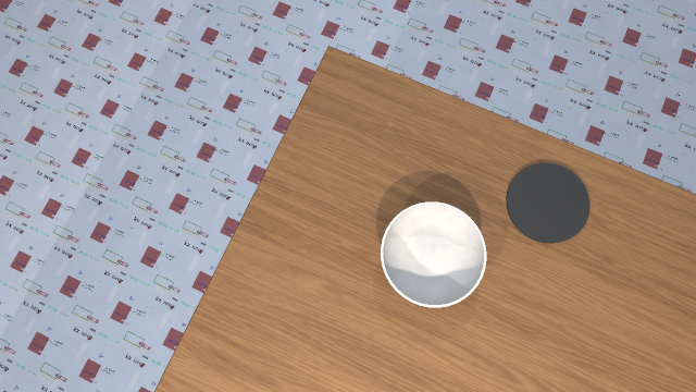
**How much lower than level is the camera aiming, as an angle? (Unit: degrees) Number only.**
79

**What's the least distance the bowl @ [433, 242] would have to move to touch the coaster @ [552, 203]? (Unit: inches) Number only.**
2.3

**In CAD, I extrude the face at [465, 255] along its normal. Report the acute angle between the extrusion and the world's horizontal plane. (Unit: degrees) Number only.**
54

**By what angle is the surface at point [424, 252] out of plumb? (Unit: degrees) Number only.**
90

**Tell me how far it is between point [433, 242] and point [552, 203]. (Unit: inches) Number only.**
6.4

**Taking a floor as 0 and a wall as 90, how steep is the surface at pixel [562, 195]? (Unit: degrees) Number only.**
0

